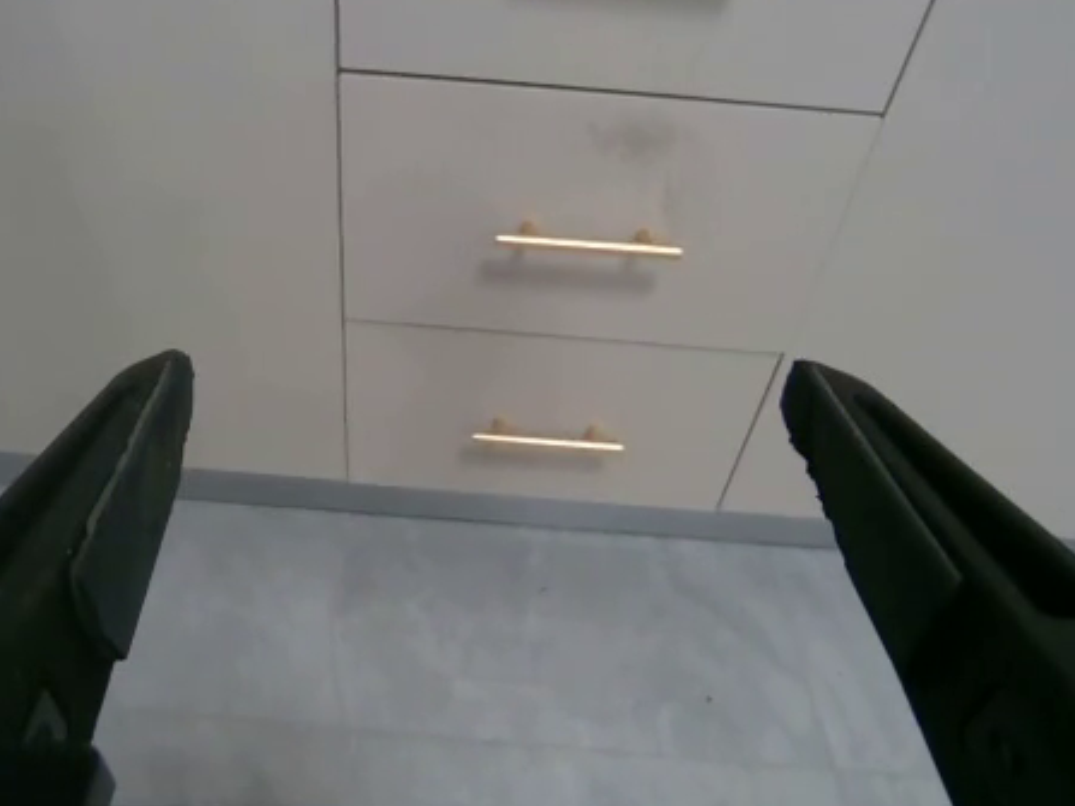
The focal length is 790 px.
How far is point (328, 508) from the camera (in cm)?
86.8
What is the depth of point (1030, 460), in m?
0.708
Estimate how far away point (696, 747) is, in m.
0.711
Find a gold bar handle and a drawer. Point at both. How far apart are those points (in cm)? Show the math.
Gold bar handle: pixel (527, 239), depth ≈ 57.1 cm
Drawer: pixel (667, 400), depth ≈ 67.9 cm
Gap in the image plane ≈ 17.8 cm
Depth gap = 67.9 − 57.1 = 10.8 cm
Distance = √(gap in the image plane² + depth gap²) = √(17.8² + 10.8²) = 20.8 cm
